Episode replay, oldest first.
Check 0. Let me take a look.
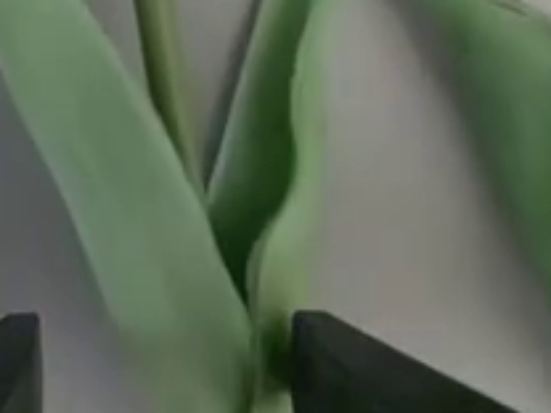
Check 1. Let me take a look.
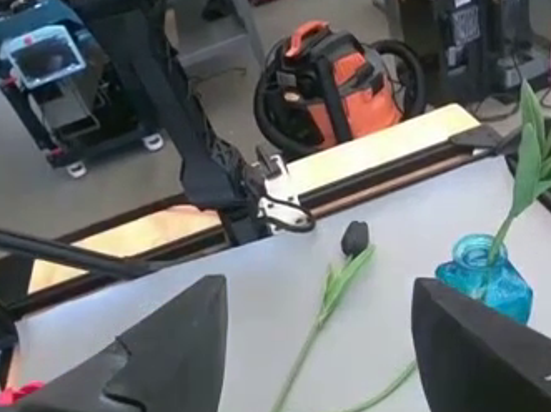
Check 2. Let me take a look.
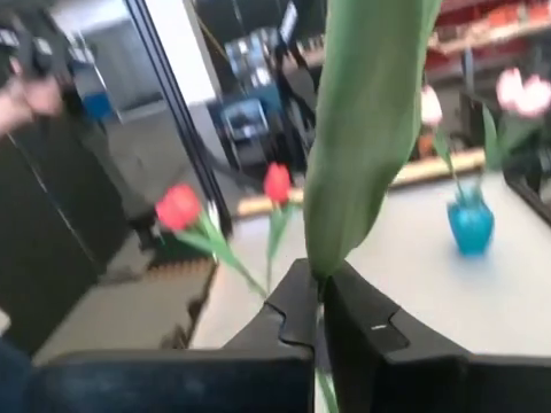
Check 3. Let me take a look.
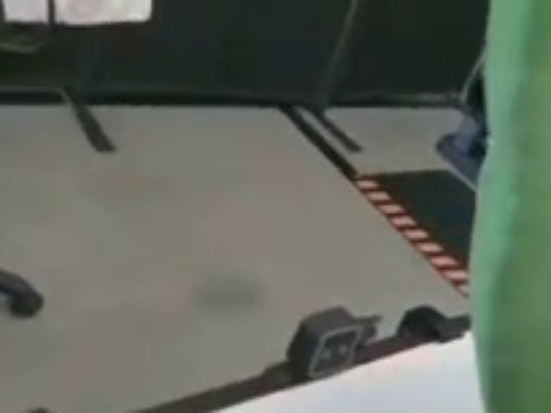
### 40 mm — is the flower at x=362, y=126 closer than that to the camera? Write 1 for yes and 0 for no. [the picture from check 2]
0

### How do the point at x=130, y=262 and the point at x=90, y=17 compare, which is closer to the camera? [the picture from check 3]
The point at x=130, y=262

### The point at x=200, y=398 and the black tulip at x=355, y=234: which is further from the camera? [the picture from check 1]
The black tulip at x=355, y=234

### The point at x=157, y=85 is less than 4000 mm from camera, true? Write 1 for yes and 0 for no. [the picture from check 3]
1

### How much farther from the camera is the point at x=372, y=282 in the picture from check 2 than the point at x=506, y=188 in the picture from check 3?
623 mm

